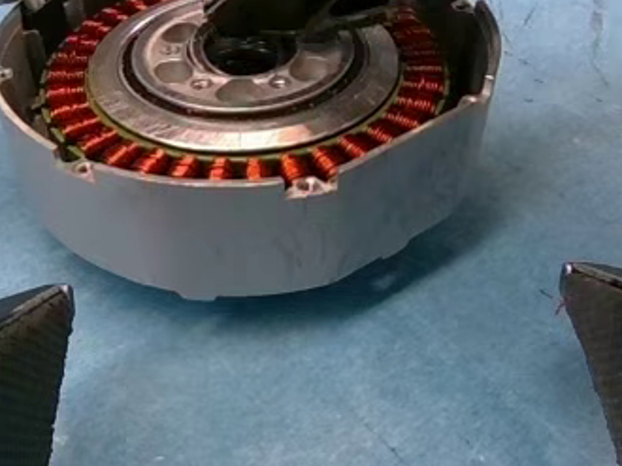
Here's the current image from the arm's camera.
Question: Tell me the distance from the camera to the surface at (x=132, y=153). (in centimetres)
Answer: 12.1

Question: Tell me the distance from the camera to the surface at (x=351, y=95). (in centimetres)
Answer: 13.0

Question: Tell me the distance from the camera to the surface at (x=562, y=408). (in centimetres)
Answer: 12.1

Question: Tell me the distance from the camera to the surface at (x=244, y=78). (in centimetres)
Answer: 13.2

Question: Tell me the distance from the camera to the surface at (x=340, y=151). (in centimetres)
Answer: 12.2

